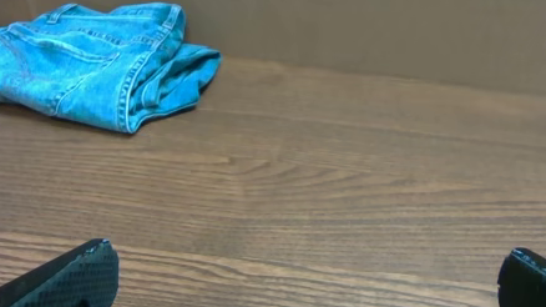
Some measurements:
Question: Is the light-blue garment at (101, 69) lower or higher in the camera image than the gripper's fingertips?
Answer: The light-blue garment at (101, 69) is higher in the camera image.

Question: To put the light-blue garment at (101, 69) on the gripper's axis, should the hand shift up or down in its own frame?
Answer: In the gripper frame, pointing straight at the light-blue garment at (101, 69) requires the gripper to move down.

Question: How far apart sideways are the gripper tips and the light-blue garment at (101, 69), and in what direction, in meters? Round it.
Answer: For the light-blue garment at (101, 69): 0.23 m to the left.

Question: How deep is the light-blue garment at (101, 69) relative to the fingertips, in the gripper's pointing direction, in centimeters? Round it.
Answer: About 35 cm, forward only.

